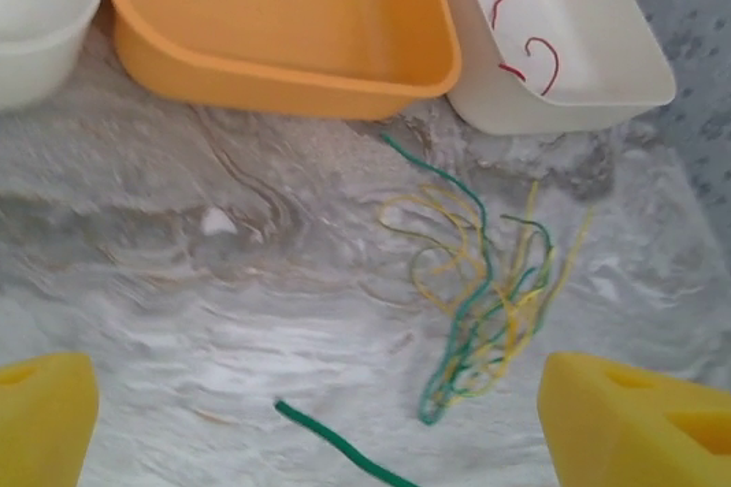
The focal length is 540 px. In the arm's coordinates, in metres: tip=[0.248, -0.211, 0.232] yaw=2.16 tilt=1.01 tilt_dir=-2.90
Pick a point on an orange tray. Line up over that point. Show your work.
Orange tray: pixel (275, 71)
Spot straight below the gripper: (108, 430)
Gap right in the image ≈ 0.050 m
Gap up in the image ≈ 0.186 m
Image right, in the arm's axes = (cos(yaw), sin(yaw)) = (cos(2.16), sin(2.16)) = (-0.556, 0.831)
Image up, in the arm's axes = (-sin(yaw), cos(yaw)) = (-0.831, -0.556)
Move = gap right · image right + gap up · image up = 0.050 · (-0.556, 0.831) + 0.186 · (-0.831, -0.556) = (-0.182, -0.062) m
New position = tip + move = (0.248, -0.211) + (-0.182, -0.062) = (0.066, -0.273) m
Length of the move = √((-0.182)² + (-0.062)²) = 0.192 m
Lined up before moving (within 0.02 m)? 0.192 ≥ 0.02, so no
